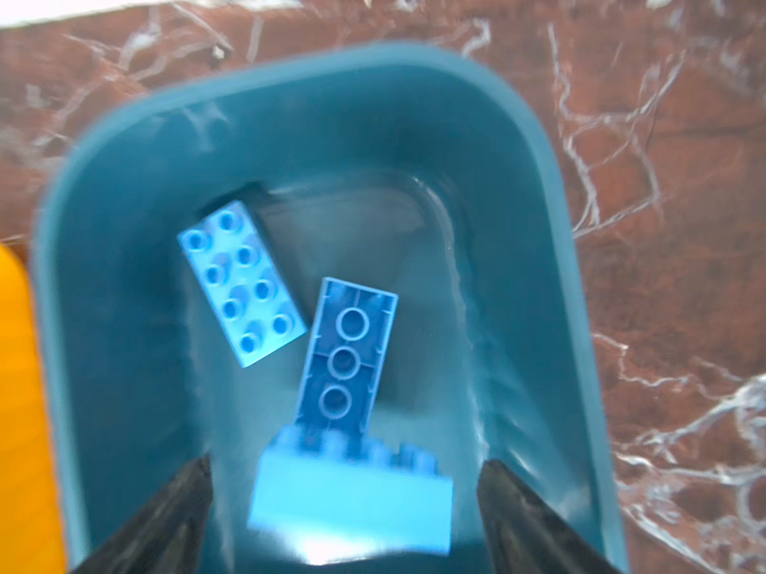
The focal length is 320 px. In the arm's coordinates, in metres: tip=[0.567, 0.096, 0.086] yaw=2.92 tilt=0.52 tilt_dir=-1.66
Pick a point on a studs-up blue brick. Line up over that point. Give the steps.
Studs-up blue brick: at (240, 283)
Going straight down, the gripper lands at: (344, 421)
Error right in the image ≈ -0.045 m
Error up in the image ≈ 0.055 m
Image right, in the arm's axes = (cos(yaw), sin(yaw)) = (cos(2.92), sin(2.92)) = (-0.976, 0.220)
Image up, in the arm's axes = (-sin(yaw), cos(yaw)) = (-0.220, -0.976)
Move = error right * image right + error up * image up = -0.045 * (-0.976, 0.220) + 0.055 * (-0.220, -0.976) = (0.032, -0.064) m
Target = tip + move = (0.567, 0.096) + (0.032, -0.064) = (0.599, 0.032) m
Length of the move = sqrt(0.032^2 + (-0.064)^2) = 0.072 m
Lined up already (within 0.02 m)? 0.072 >= 0.02, so no
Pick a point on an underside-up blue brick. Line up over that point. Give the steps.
Underside-up blue brick: at (347, 357)
Going straight down, the gripper lands at: (344, 421)
Error right in the image ≈ 0.002 m
Error up in the image ≈ 0.025 m
Image right, in the arm's axes = (cos(yaw), sin(yaw)) = (cos(2.92), sin(2.92)) = (-0.976, 0.220)
Image up, in the arm's axes = (-sin(yaw), cos(yaw)) = (-0.220, -0.976)
Move = error right * image right + error up * image up = 0.002 * (-0.976, 0.220) + 0.025 * (-0.220, -0.976) = (-0.007, -0.024) m
Target = tip + move = (0.567, 0.096) + (-0.007, -0.024) = (0.560, 0.072) m
Length of the move = sqrt((-0.007)^2 + (-0.024)^2) = 0.025 m
Lined up already (within 0.02 m)? 0.025 >= 0.02, so no
